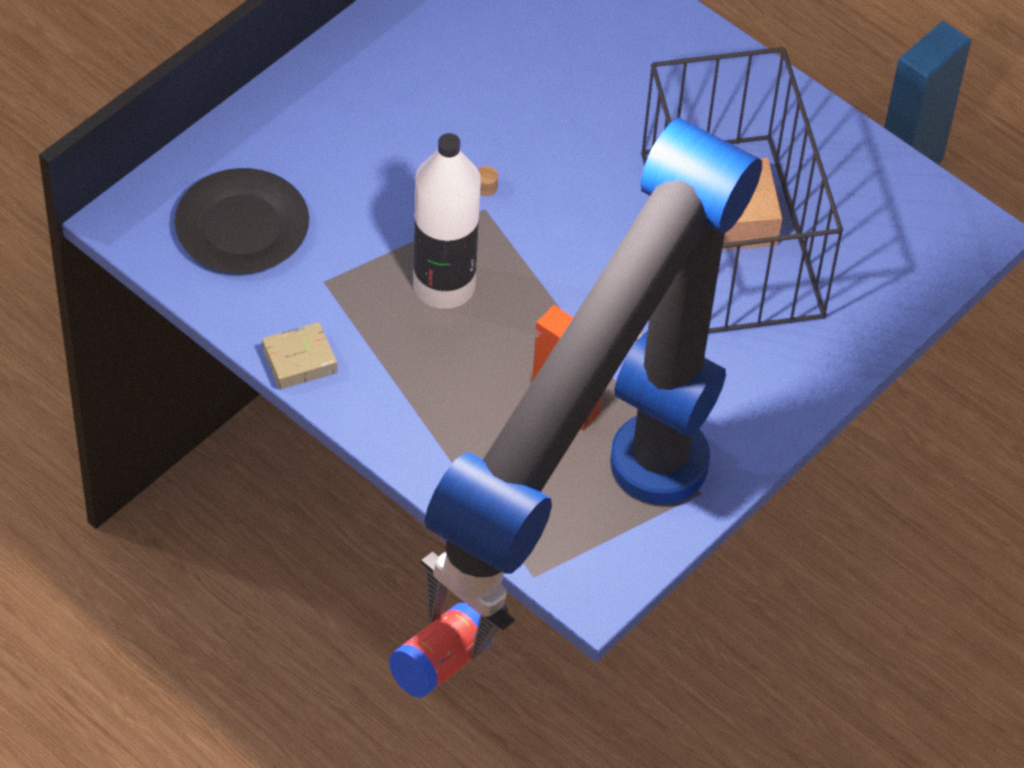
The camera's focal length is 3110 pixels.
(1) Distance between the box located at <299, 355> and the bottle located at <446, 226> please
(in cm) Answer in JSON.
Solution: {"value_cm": 27}
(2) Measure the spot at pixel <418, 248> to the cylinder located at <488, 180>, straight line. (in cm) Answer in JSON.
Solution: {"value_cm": 23}
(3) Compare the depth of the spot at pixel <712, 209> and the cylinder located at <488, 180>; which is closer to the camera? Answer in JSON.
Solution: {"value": "spot at pixel <712, 209>"}
